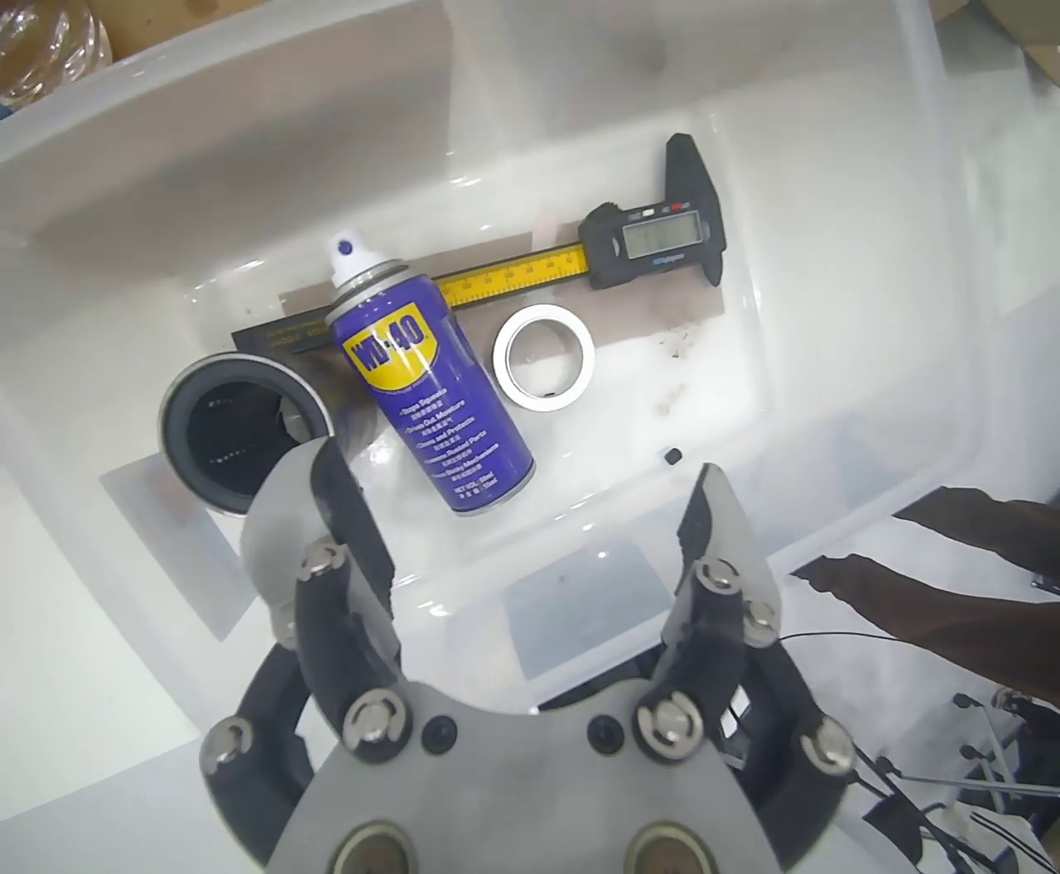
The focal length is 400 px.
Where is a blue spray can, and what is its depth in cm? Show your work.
Position in the image: (424, 387)
Opposite edges: (375, 400), (465, 337)
Apparent span = sqrt((465 - 375)^2 + (400 - 337)^2) = 110 px
True span ≈ 3.8 cm
Depth = focal length * true span / apparent span = 400 * 3.8 / 110 = 13.8 cm
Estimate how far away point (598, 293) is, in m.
0.197
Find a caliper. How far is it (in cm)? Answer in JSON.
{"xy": [662, 234], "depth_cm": 18.3}
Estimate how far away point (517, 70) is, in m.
0.170
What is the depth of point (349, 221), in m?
0.168
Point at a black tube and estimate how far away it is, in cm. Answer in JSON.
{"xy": [237, 432], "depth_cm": 13.3}
